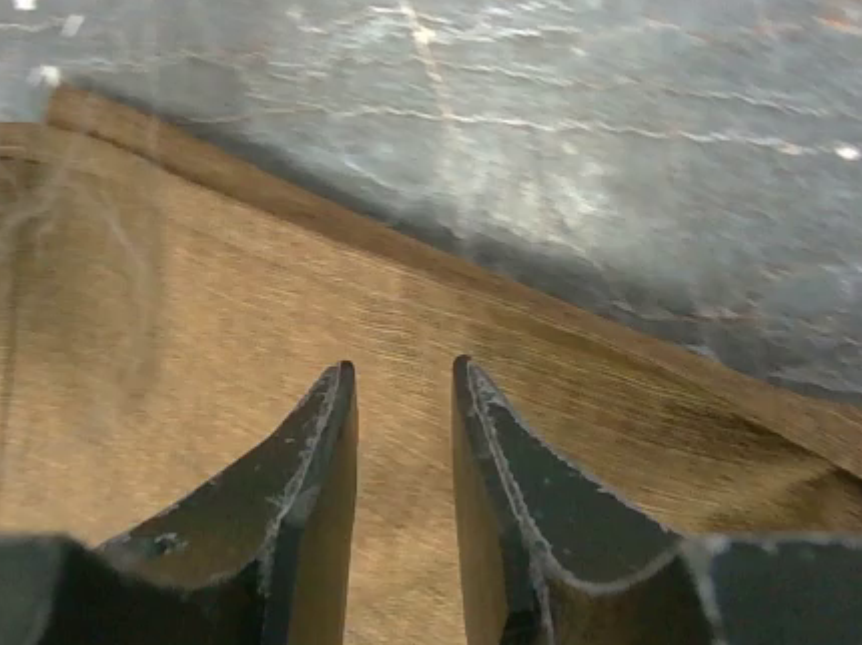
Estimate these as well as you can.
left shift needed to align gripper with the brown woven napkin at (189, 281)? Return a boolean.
true

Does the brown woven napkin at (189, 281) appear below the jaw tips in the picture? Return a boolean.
false

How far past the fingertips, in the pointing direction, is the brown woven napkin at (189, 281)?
~2.5 inches

